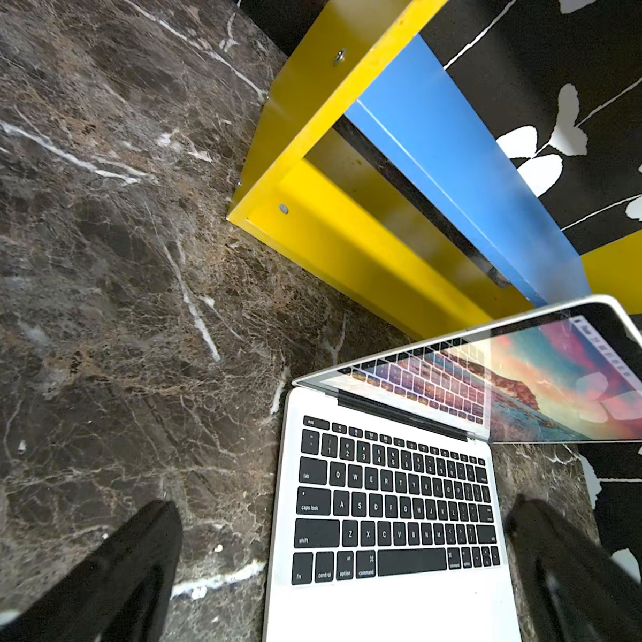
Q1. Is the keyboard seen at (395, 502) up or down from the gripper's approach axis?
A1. Move down.

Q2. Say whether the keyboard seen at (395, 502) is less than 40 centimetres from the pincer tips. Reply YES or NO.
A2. YES

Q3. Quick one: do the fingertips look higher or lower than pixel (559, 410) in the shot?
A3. In the shot, the fingertips appear lower than pixel (559, 410).

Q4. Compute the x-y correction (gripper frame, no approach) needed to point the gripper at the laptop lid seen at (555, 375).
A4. Go 11.9 centimetres right and 3.4 centimetres down.

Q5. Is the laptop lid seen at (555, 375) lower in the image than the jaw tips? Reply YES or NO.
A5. NO.

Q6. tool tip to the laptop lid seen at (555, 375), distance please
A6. Estimated at 16.2 centimetres.

